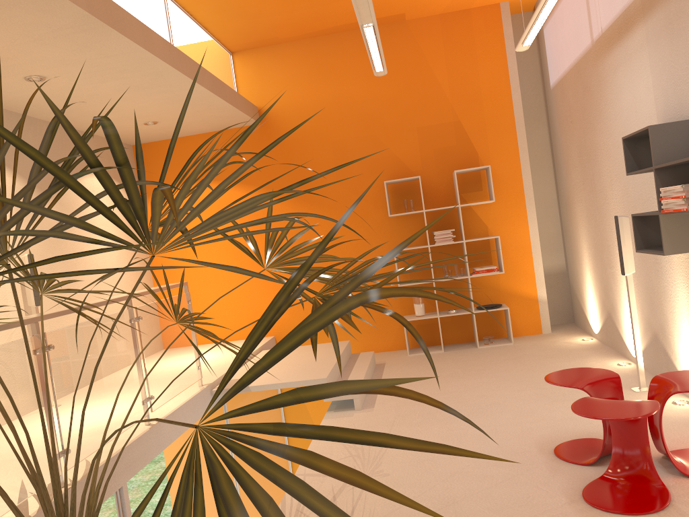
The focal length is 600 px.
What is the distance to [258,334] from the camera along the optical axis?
1.17 m

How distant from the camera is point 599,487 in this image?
300 centimetres

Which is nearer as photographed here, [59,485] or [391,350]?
[59,485]

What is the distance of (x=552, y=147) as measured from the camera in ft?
24.0

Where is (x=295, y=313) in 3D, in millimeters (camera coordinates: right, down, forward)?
(-608, 674, 7331)

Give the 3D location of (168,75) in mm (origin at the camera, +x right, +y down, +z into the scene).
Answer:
(-1446, -1501, 4903)

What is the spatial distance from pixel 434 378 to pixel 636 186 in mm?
2425

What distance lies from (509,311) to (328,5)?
381 centimetres

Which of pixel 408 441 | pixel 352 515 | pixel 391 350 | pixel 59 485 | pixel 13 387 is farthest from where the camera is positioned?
pixel 391 350

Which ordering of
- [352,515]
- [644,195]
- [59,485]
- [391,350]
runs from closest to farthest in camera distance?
[59,485] → [352,515] → [644,195] → [391,350]

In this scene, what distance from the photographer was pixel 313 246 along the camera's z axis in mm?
2981

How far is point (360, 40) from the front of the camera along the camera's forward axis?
7.06 meters

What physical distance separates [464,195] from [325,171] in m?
5.73

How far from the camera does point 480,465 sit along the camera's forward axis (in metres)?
3.50

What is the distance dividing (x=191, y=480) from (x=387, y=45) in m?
6.67

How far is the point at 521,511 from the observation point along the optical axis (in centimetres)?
290

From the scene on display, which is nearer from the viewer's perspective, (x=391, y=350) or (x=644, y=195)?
(x=644, y=195)

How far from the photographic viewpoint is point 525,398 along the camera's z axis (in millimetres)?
4650

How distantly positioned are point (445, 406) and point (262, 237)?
6452mm

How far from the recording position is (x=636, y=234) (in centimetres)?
407

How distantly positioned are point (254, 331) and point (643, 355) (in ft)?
15.3

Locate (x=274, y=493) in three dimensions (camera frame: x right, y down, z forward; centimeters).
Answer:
(-78, 263, 666)

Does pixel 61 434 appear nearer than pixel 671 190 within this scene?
Yes
